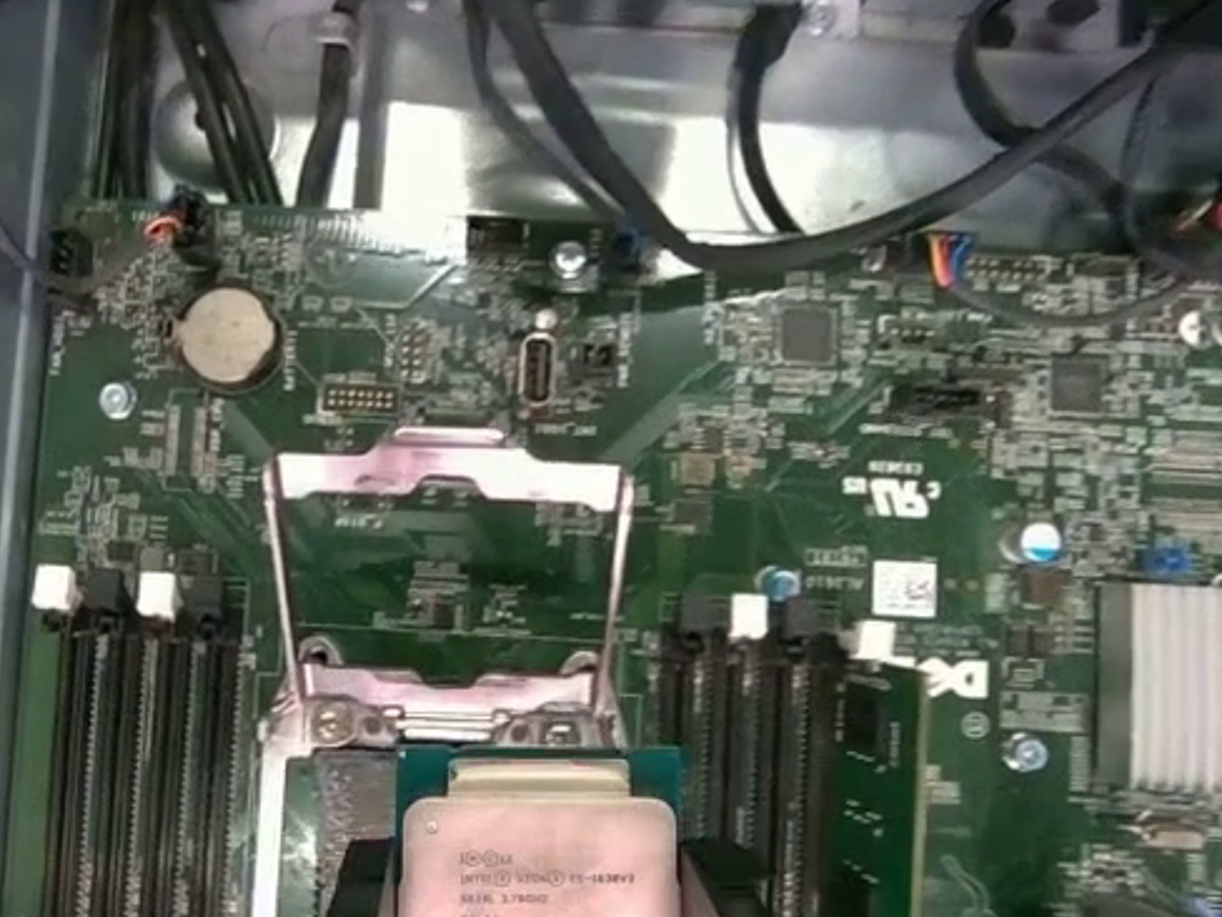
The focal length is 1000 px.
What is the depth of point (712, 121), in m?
0.229
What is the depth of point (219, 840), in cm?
20.4
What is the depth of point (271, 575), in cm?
21.0
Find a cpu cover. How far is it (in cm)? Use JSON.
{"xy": [446, 469], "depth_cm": 20.9}
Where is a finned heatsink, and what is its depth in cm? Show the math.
Pixel: (1188, 687)
Edges: (1189, 585), (1189, 790)
Size in the image = 790 - 585 = 205 px
Physical size ≈ 4.1 cm
Depth = focal length * physical size / size in the image = 1000 * 4.1 / 205 = 20.0 cm
